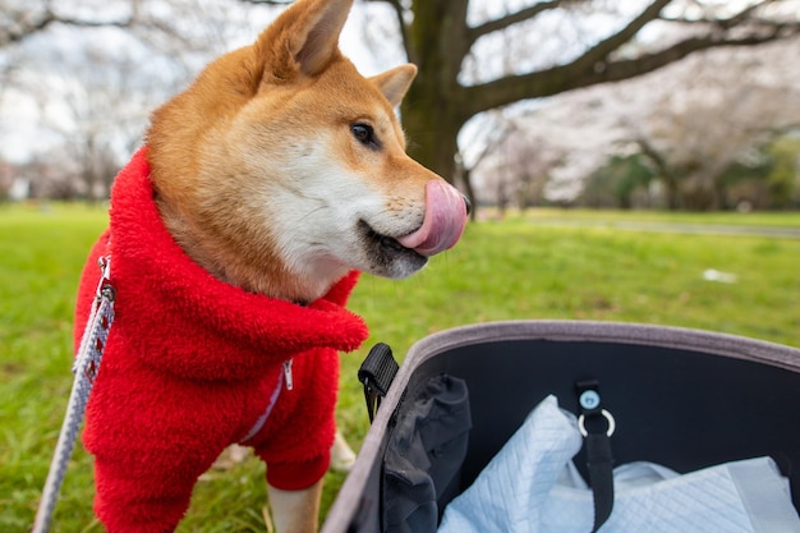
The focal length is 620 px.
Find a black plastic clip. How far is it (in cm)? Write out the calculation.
Position in the image: (377, 376)
Opposite edges: (369, 422), (382, 343)
Span in pixels = sqrt((382 - 369)^2 + (422 - 343)^2) = 80 px
True span: about 5.4 cm
Distance from the camera = focal length * true span / span in pixels = 620 * 5.4 / 80 = 41.9 cm
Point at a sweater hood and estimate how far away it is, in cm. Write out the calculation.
Position in the image: (205, 302)
Opposite edges: (110, 246), (348, 350)
Span in pixels = sqrt((348 - 110)^2 + (350 - 246)^2) = 260 px
True span: about 19.2 cm
Distance from the camera = focal length * true span / span in pixels = 620 * 19.2 / 260 = 45.8 cm
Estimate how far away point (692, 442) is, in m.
0.604
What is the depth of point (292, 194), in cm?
48.4
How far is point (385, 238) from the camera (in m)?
0.492
